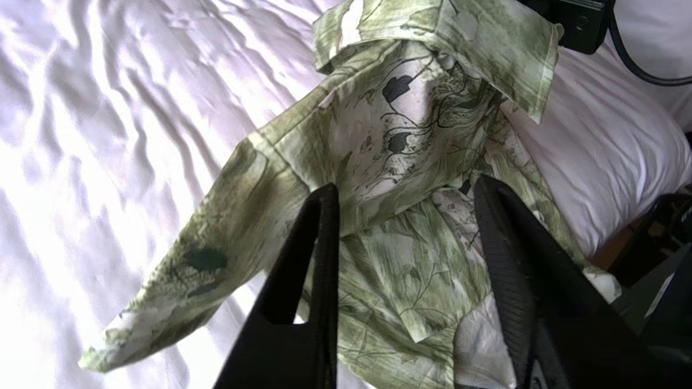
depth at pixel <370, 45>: 231 mm
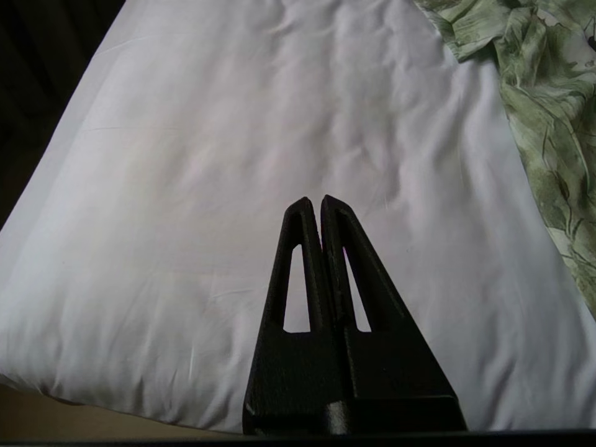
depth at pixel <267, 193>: 343 mm
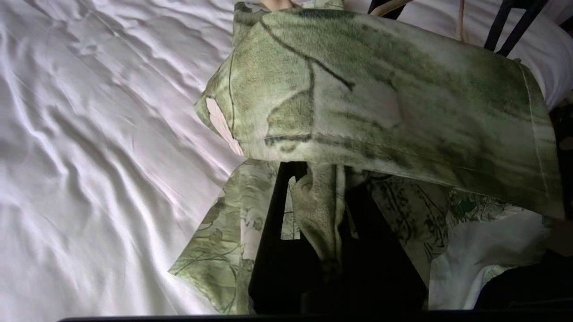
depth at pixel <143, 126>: 373 mm
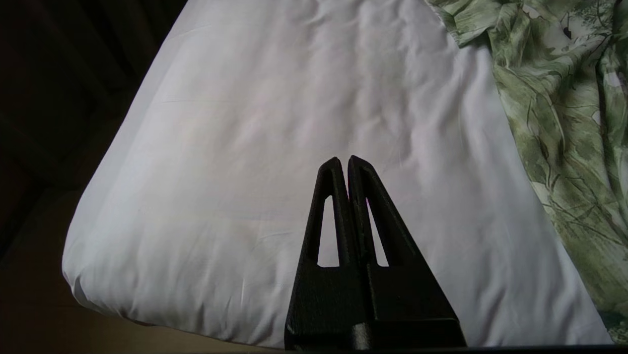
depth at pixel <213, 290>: 268 mm
